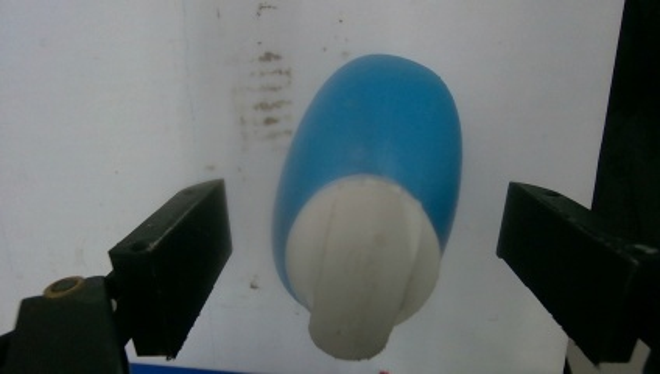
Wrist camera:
Tell me: the surface at (x=305, y=264) or the surface at (x=537, y=44), which is nearer the camera? Tell me briefly.
Looks like the surface at (x=305, y=264).
Tell me: the surface at (x=101, y=116) or the surface at (x=365, y=148), which is nearer the camera? Tell me briefly.
Looks like the surface at (x=365, y=148).
Tell me: the surface at (x=512, y=102) or the bottle at (x=382, y=147), which is nearer the camera? Tell me briefly.
Looks like the bottle at (x=382, y=147).
Tell me: the surface at (x=393, y=139) or the surface at (x=17, y=181), which is nearer the camera? Tell me briefly.
Looks like the surface at (x=393, y=139).
